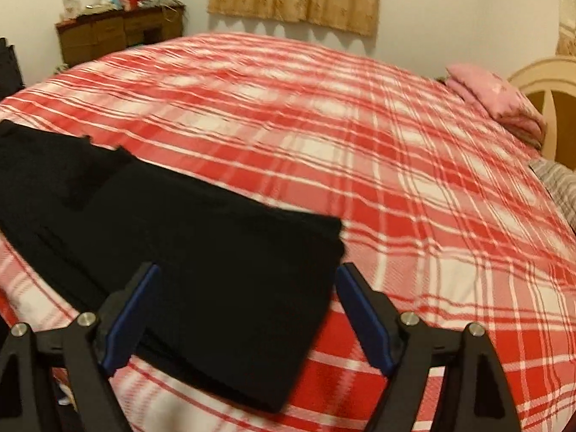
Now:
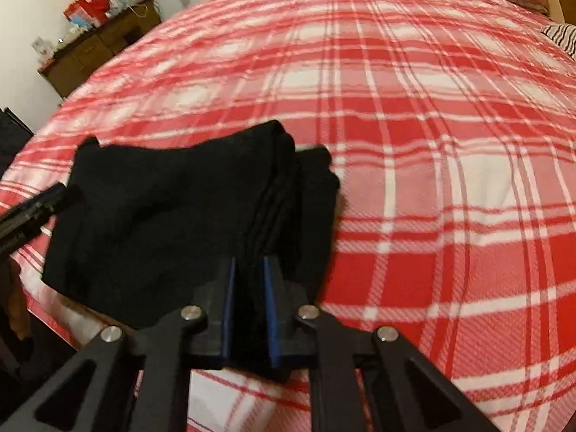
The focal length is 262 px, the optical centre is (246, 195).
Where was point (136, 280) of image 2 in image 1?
hidden
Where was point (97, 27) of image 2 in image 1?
[125, 11]
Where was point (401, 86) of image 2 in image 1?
[401, 187]
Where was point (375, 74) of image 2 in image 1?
[381, 169]
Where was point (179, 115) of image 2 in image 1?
[195, 136]
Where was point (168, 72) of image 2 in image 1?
[189, 88]
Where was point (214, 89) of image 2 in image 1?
[234, 125]
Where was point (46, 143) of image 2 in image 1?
[42, 99]
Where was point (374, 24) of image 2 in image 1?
[388, 121]
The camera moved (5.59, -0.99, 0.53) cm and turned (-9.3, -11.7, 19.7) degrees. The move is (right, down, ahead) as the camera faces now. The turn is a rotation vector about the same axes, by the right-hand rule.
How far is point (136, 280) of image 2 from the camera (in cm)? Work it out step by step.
In image 1: hidden, so can't triangulate
Depth ≈ 16.6 cm
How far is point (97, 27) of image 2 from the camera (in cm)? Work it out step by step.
In image 1: (125, 11)
Lens distortion: too large to triangulate
Depth ≈ 153.4 cm
